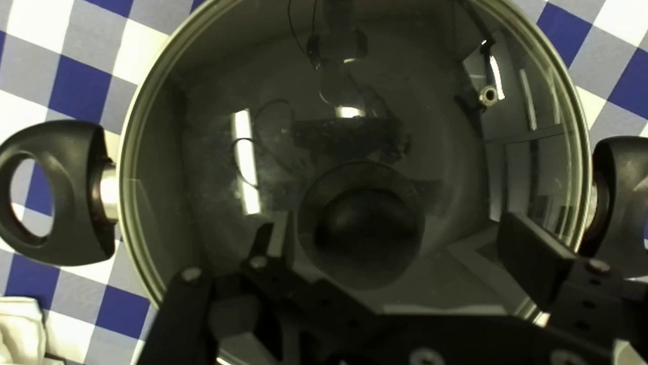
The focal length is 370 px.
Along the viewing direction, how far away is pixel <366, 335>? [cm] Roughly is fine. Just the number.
8
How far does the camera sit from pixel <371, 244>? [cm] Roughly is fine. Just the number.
15
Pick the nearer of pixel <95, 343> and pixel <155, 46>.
pixel <155, 46>
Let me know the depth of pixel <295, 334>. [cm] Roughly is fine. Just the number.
9
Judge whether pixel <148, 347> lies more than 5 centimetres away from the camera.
Yes.
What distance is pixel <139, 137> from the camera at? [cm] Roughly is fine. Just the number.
19
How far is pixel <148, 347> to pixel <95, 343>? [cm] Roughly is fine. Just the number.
32
